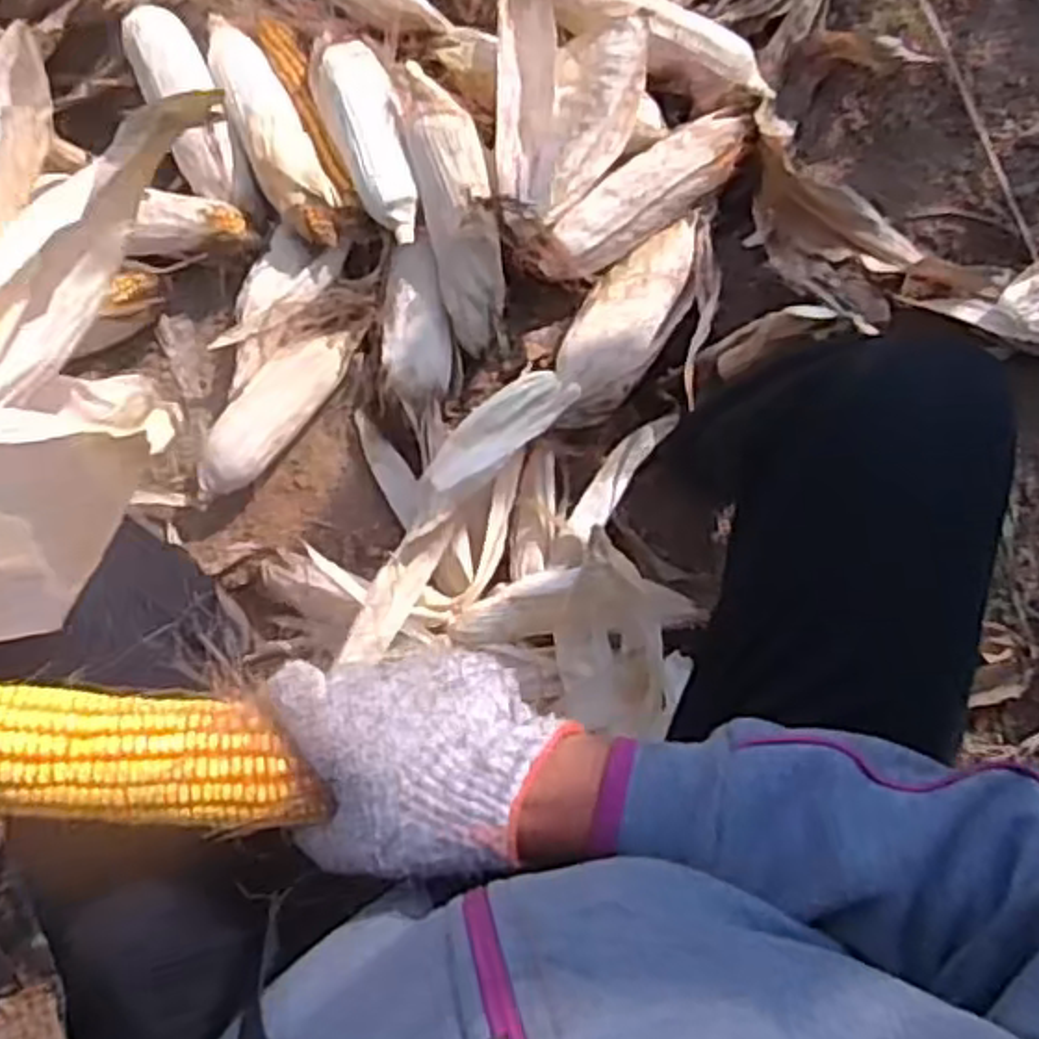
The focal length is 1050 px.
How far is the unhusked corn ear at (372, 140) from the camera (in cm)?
93.3
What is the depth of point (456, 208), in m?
0.89
